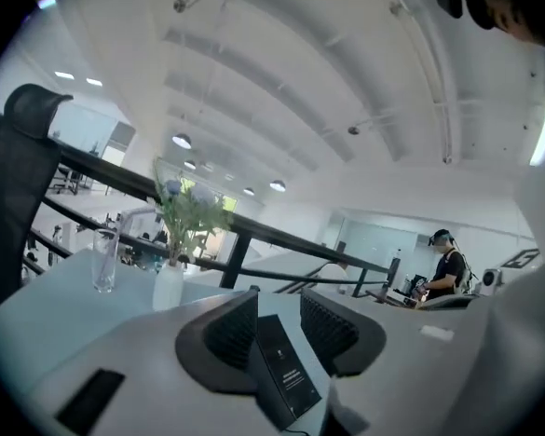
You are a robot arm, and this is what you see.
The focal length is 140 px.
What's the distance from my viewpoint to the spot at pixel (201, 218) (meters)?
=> 0.301
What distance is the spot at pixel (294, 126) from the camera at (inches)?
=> 125.4
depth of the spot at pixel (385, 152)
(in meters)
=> 2.461
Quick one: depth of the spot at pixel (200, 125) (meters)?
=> 3.852
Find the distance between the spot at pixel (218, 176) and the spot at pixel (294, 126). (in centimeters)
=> 416.5
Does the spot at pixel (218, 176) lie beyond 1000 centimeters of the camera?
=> No
